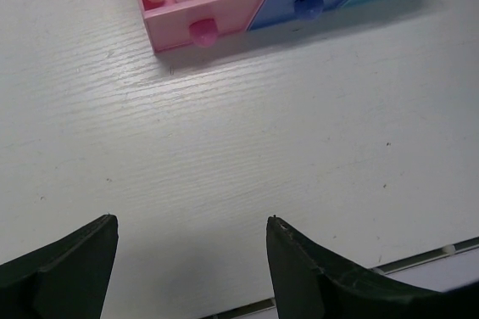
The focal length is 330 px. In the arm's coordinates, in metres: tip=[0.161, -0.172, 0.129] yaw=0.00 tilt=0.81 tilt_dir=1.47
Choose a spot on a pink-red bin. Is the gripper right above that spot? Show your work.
Pink-red bin: at (200, 13)
Going straight down, the gripper lands at: (180, 195)
Gap right in the image ≈ 0.010 m
Gap up in the image ≈ 0.116 m
Image right, in the arm's axes = (cos(yaw), sin(yaw)) = (cos(0.00), sin(0.00)) = (1.000, 0.000)
Image up, in the arm's axes = (-sin(yaw), cos(yaw)) = (0.000, 1.000)
Move = gap right × image right + gap up × image up = 0.010 × (1.000, 0.000) + 0.116 × (0.000, 1.000) = (0.010, 0.116) m
Goal = tip + move = (0.161, -0.172) + (0.010, 0.116) = (0.171, -0.056) m
Distance to move = √(0.010² + 0.116²) = 0.116 m
Lined up (within 0.02 m)? 0.116 ≥ 0.02, so no
